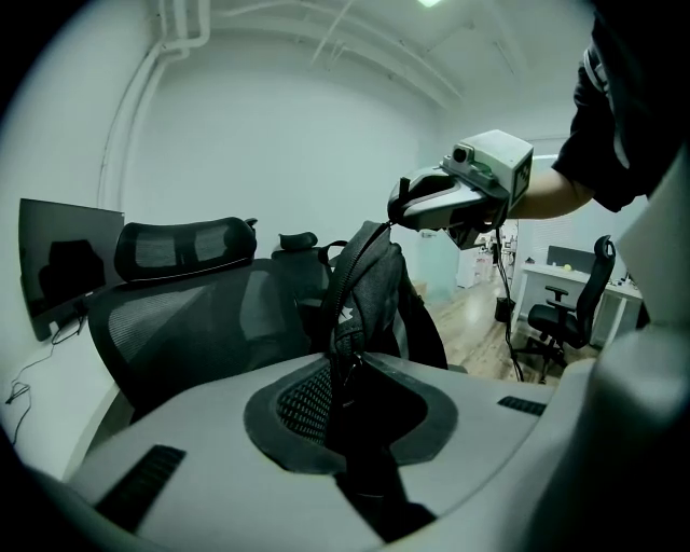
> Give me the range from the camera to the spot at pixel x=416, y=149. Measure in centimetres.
195 centimetres.
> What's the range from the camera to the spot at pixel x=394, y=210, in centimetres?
16 centimetres.
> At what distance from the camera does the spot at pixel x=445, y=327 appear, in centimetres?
173 centimetres.
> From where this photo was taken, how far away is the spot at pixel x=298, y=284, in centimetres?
130 centimetres.
